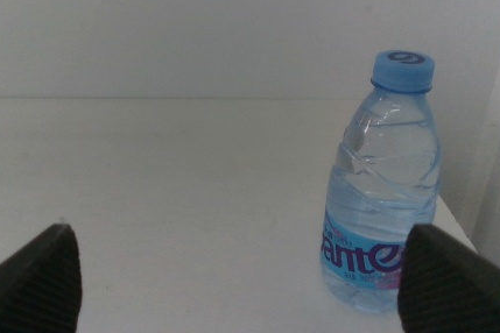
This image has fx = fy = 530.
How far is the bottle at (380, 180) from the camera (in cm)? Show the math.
Actual size ≈ 6.0 cm
Edge pixels: (331, 174), (437, 189)
Size in the image = sqrt((437 - 331)^2 + (189 - 174)^2) = 107 px
Depth = focal length * actual size / size in the image = 530 * 6.0 / 107 = 29.7 cm
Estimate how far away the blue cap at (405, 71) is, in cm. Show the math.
Actual size ≈ 2.8 cm
Edge pixels: (375, 67), (431, 76)
Size in the image = sqrt((431 - 375)^2 + (76 - 67)^2) = 57 px
Depth = focal length * actual size / size in the image = 530 * 2.8 / 57 = 26.0 cm
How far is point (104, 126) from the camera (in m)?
0.573
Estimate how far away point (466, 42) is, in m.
0.606
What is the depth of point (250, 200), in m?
0.447
